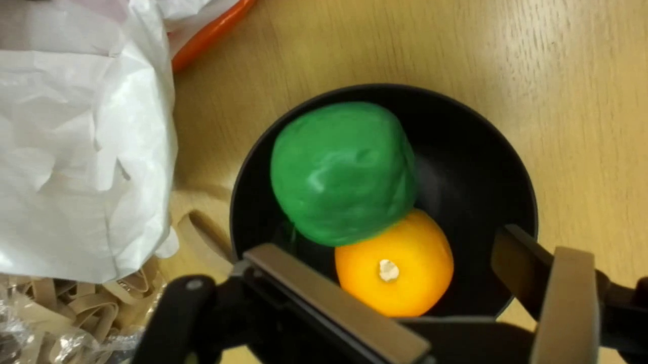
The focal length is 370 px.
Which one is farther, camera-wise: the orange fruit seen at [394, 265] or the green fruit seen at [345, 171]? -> orange fruit
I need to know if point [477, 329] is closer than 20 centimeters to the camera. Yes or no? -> yes
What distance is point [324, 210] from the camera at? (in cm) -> 18.2
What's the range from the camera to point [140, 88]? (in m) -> 0.186
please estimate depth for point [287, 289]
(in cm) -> 9.8
